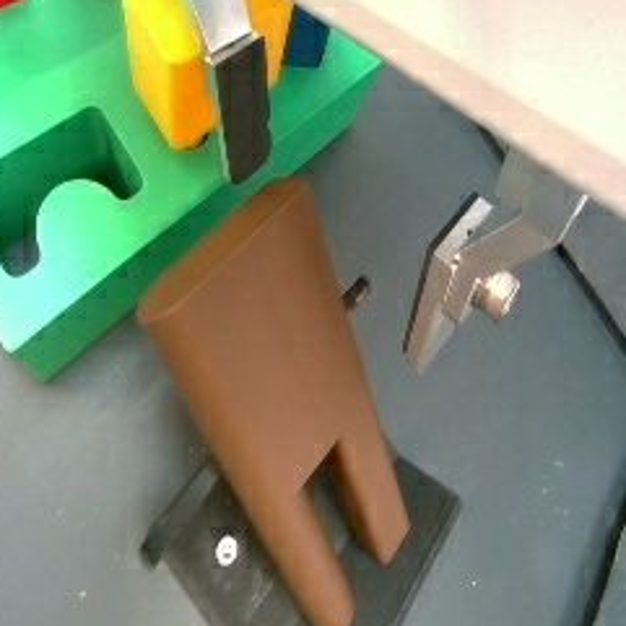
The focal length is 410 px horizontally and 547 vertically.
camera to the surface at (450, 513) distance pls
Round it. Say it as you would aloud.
twenty-one centimetres
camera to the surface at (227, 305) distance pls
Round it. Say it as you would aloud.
twelve centimetres
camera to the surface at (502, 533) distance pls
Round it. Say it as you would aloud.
twenty-six centimetres
